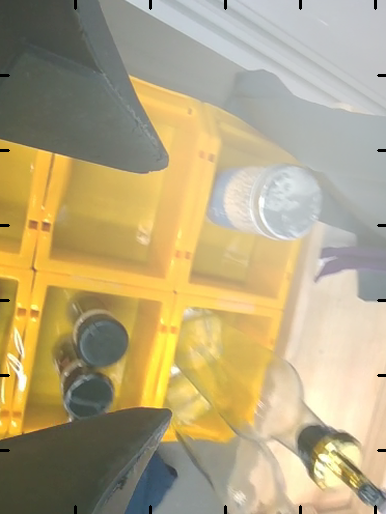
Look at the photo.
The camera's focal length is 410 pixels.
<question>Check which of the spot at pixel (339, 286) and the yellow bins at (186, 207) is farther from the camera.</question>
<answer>the spot at pixel (339, 286)</answer>
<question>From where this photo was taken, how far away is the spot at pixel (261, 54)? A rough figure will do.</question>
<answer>47 cm</answer>
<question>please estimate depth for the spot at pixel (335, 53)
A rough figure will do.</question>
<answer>51 cm</answer>
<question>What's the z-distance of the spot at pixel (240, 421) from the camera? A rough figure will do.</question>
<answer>28 cm</answer>
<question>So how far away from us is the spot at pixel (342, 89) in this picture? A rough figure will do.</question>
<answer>54 cm</answer>
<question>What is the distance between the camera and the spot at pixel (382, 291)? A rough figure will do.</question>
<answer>52 cm</answer>
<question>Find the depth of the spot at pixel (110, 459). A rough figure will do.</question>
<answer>10 cm</answer>
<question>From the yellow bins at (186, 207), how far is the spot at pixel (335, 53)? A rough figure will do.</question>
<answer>32 cm</answer>
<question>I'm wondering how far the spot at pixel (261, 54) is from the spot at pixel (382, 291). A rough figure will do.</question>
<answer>33 cm</answer>
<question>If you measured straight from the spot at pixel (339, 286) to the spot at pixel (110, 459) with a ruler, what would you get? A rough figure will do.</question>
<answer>48 cm</answer>
